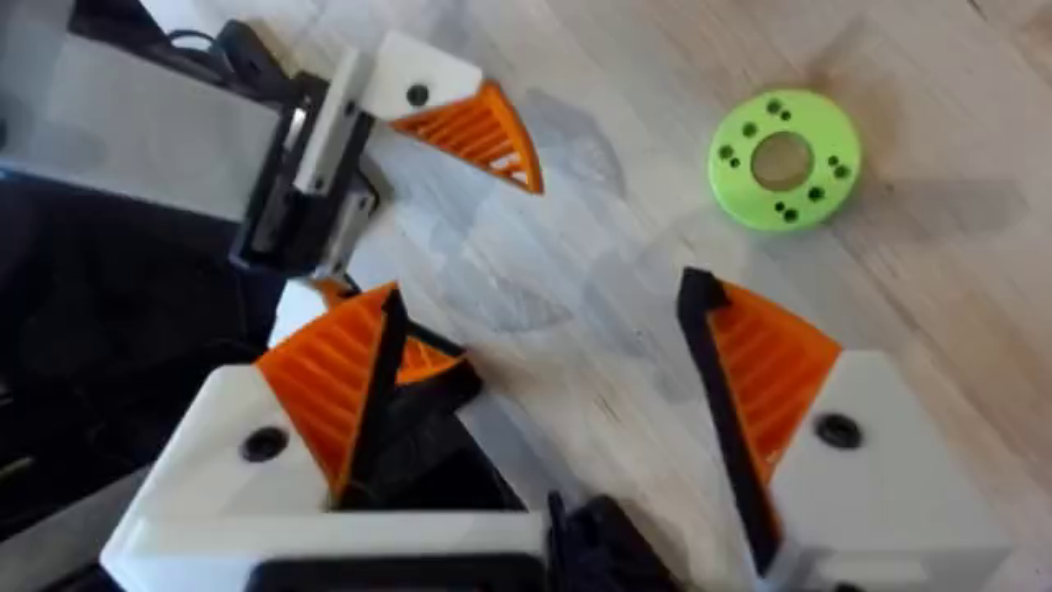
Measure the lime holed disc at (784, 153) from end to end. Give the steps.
Actual span ~ 8.5 cm
Endpoints: (784, 92), (784, 231)
Span in the image = 231 - 92 = 139 px
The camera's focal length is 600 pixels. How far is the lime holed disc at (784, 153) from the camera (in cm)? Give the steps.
Distance = focal length * actual span / span in the image = 600 * 8.5 / 139 = 36.7 cm
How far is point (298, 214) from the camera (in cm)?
29.1
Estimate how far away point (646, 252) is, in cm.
43.1
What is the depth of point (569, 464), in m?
0.470
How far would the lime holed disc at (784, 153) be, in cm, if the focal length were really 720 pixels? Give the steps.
Distance = focal length * actual span / span in the image = 720 * 8.5 / 139 = 44.0 cm
